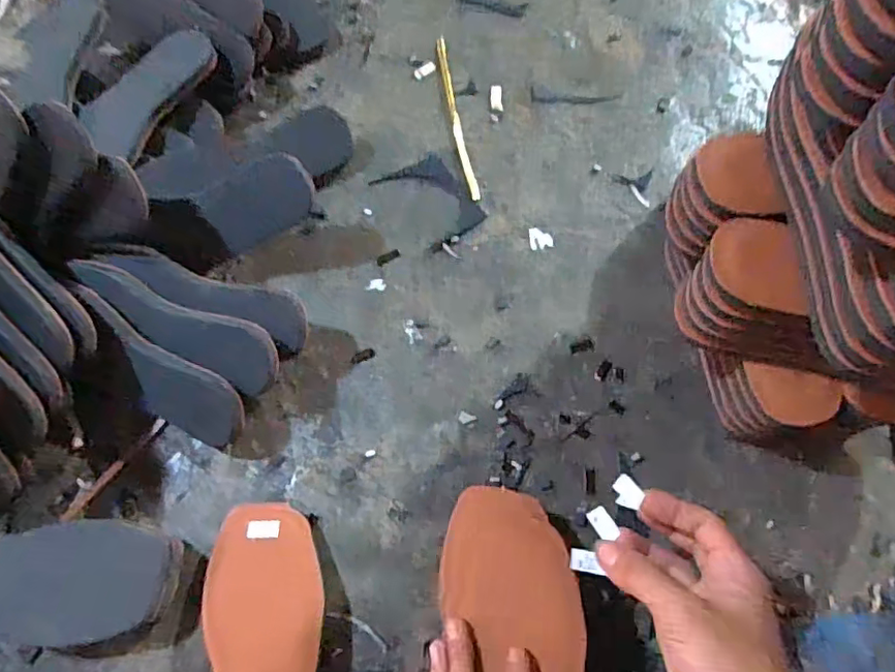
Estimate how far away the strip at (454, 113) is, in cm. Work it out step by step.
Edge pixels: (437, 39), (475, 201)
Actual size ≈ 17.9 cm
Size in the image = √((475 − 437)² + (201 − 39)²) = 166 px
Focal length ≈ 590 px
Depth = focal length × actual size ÷ size in the image = 590 × 17.9 ÷ 166 = 63.6 cm
